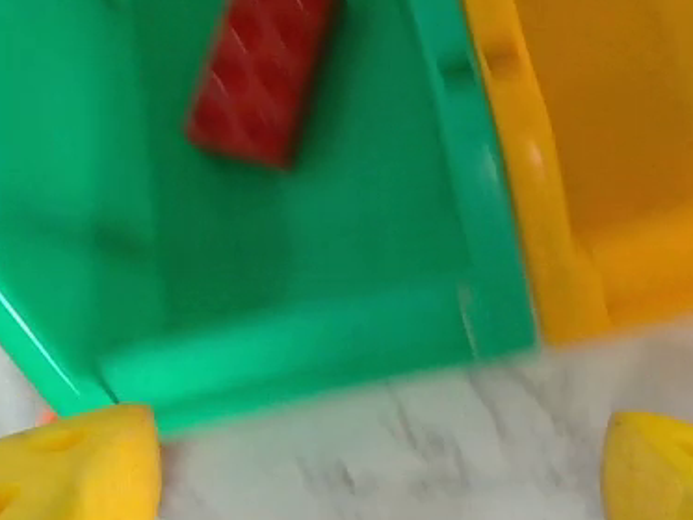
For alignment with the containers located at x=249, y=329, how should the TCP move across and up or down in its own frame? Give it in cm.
Go 3.2 centimeters left and 3.9 centimeters down.
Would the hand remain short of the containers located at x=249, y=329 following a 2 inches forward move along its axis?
yes
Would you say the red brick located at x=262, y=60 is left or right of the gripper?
For the red brick located at x=262, y=60, it's left.
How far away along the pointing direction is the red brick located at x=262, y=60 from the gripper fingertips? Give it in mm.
The red brick located at x=262, y=60 is 144 millimeters ahead.
